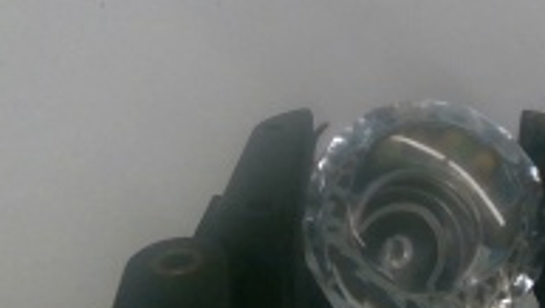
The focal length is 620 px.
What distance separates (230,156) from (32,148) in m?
0.052

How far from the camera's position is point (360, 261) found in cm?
8.5

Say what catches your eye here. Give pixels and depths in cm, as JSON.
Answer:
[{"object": "stamp", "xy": [427, 221], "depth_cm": 8.7}]

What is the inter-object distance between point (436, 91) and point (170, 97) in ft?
0.242

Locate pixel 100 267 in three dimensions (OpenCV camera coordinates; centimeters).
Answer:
(-4.2, 2.8, 16.2)

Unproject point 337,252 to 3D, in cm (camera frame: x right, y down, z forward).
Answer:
(0.9, 1.4, 8.6)

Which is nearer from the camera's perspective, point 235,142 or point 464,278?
point 464,278

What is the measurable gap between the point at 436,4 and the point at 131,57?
89 millimetres

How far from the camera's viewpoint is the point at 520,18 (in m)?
0.173

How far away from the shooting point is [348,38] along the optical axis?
17.6cm

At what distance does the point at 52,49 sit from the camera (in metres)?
0.182

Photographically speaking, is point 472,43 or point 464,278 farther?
point 472,43

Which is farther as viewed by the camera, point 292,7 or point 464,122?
point 292,7

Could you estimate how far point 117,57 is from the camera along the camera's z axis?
180 mm

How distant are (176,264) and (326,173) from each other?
2.6 cm

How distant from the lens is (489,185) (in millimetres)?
86

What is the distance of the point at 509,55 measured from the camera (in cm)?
17.0

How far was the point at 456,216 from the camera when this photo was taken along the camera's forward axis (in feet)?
0.282
